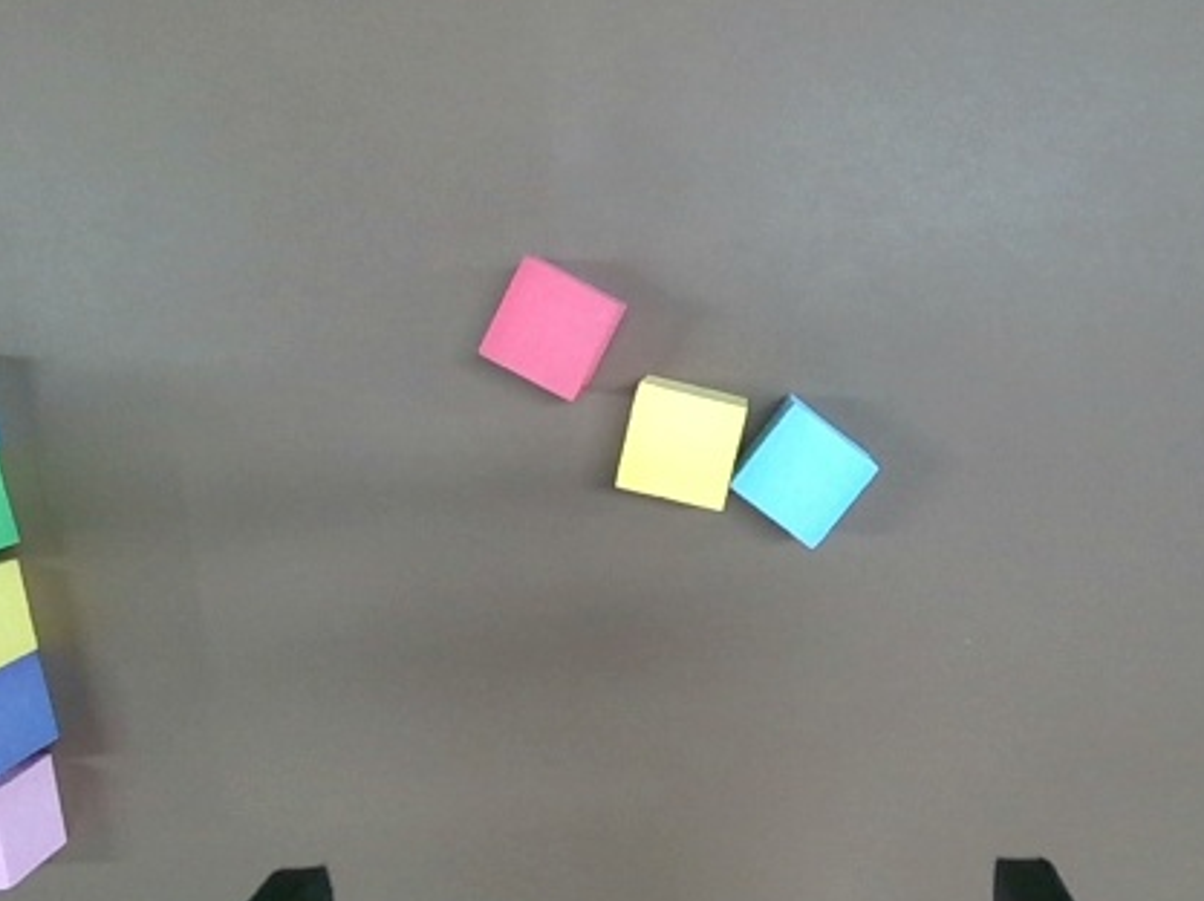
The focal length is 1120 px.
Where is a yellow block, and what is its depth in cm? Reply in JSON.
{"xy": [685, 428], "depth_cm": 61.9}
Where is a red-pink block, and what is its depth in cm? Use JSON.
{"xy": [550, 333], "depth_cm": 61.2}
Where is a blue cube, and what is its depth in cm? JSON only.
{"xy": [801, 472], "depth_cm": 62.5}
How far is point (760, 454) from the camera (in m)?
0.623
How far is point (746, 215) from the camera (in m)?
0.655
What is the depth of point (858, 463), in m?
0.623
